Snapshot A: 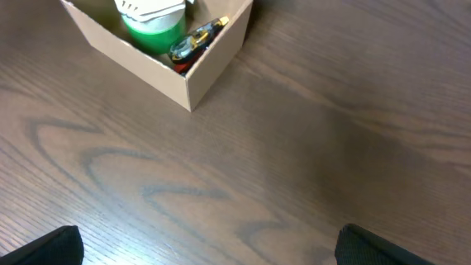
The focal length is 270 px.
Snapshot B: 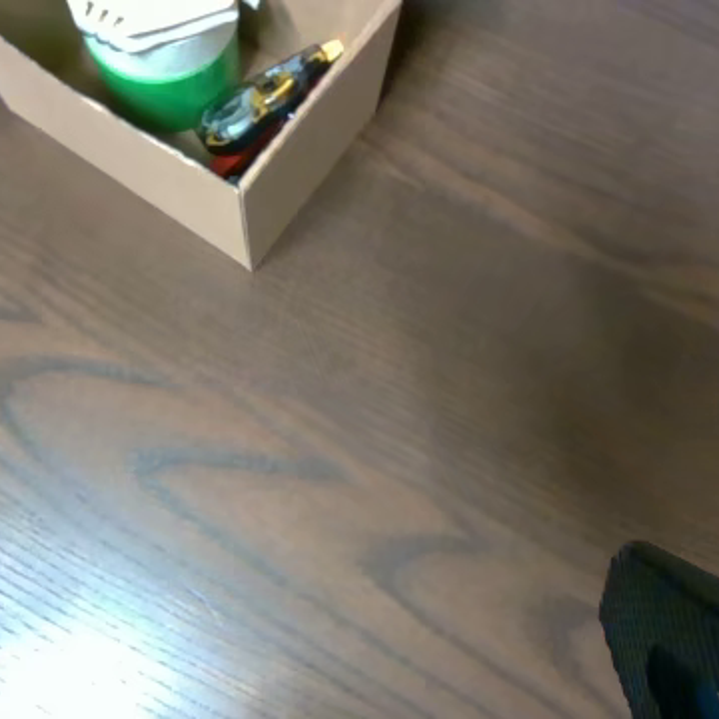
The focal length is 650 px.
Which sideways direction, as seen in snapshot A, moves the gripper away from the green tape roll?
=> right
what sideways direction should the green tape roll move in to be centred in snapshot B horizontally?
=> right
